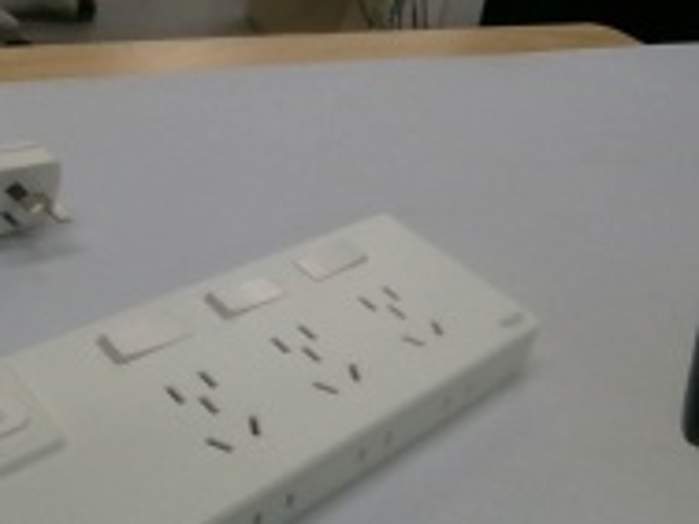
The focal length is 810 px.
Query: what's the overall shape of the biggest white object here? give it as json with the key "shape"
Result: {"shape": "long rectangular box"}
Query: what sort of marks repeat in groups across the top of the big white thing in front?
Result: small dark slots
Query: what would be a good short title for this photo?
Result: power strip on a table
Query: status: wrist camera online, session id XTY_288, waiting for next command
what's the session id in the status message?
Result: XTY_288
Query: how far between the point at (321, 247) and the point at (682, 314)
Answer in centimetres. Round it. Write numbers in words.
Result: Eighteen centimetres
Query: For this image, determine the depth of the point at (425, 53). Answer in centimetres. Round it. Write numbers in words.
Result: Sixty-six centimetres
